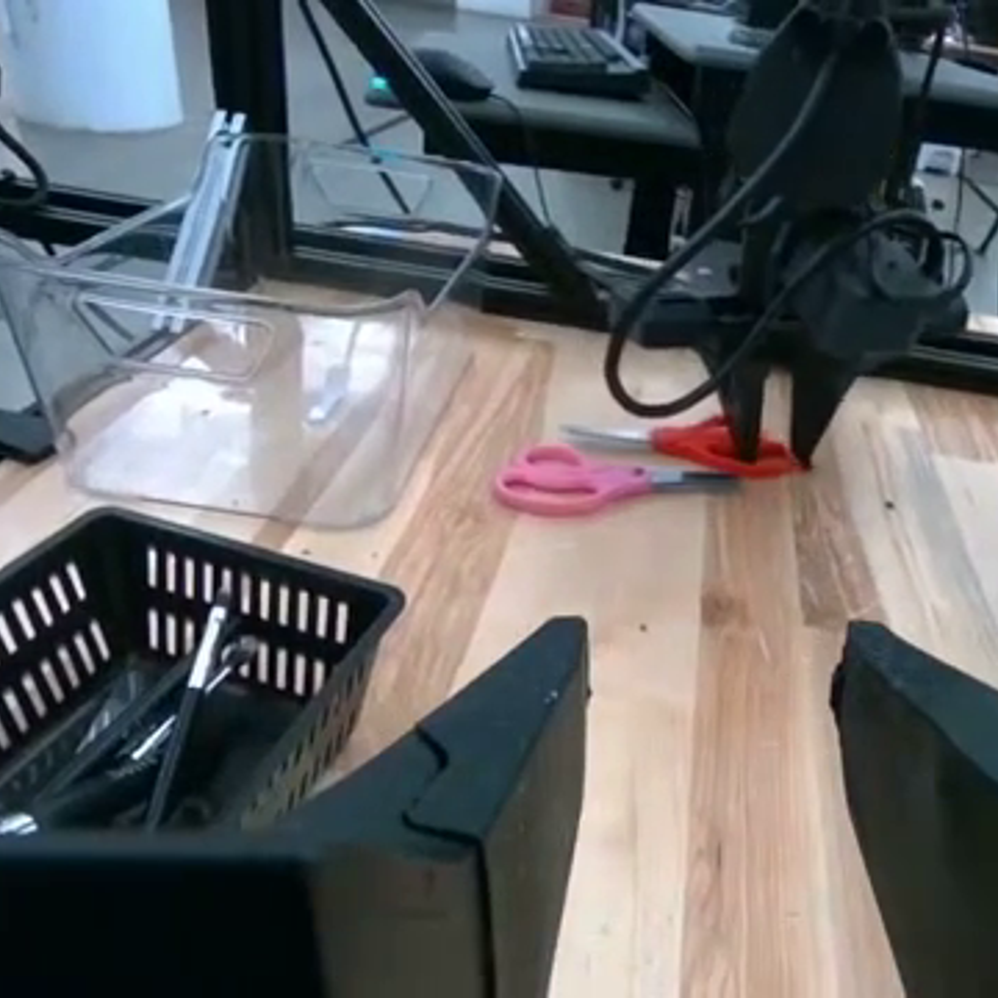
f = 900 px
How far ahead along the tool axis is the scissors seen at column 652, row 464 from the TCP? ~361 mm.
